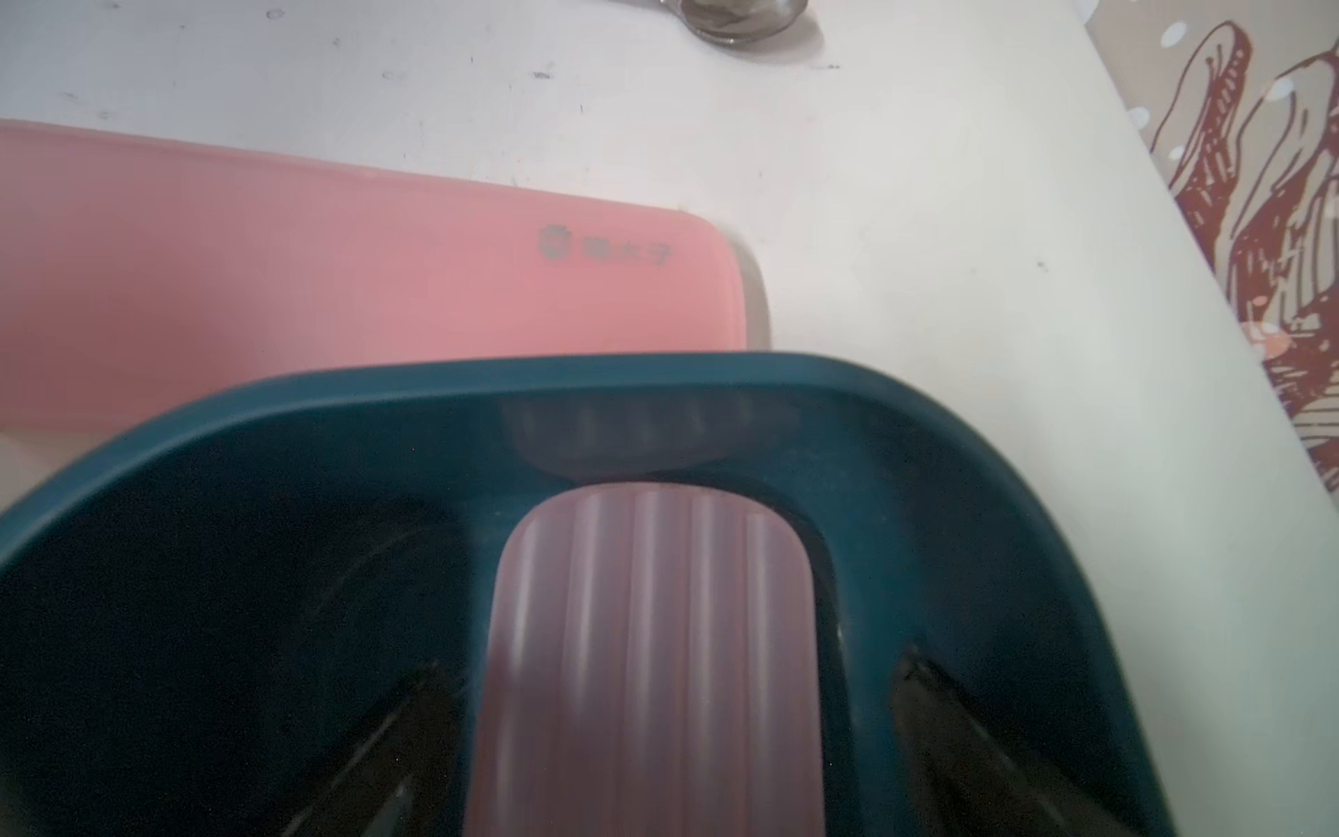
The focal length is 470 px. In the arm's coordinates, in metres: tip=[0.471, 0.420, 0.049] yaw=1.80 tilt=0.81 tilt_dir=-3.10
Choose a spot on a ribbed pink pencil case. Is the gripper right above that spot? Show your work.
Ribbed pink pencil case: pixel (653, 580)
Going straight down, the gripper lands at: (670, 678)
Error right in the picture ≈ -0.004 m
Error up in the picture ≈ 0.018 m
Picture right, in the arm's axes = (cos(yaw), sin(yaw)) = (cos(1.80), sin(1.80)) = (-0.227, 0.974)
Picture up, in the arm's axes = (-sin(yaw), cos(yaw)) = (-0.974, -0.227)
Move = error right × picture right + error up × picture up = -0.004 × (-0.227, 0.974) + 0.018 × (-0.974, -0.227) = (-0.017, -0.008) m
Target = tip + move = (0.471, 0.420) + (-0.017, -0.008) = (0.454, 0.412) m
Distance to move = √((-0.017)² + (-0.008)²) = 0.019 m
Lined up (within 0.02 m)? 0.019 < 0.02, so yes
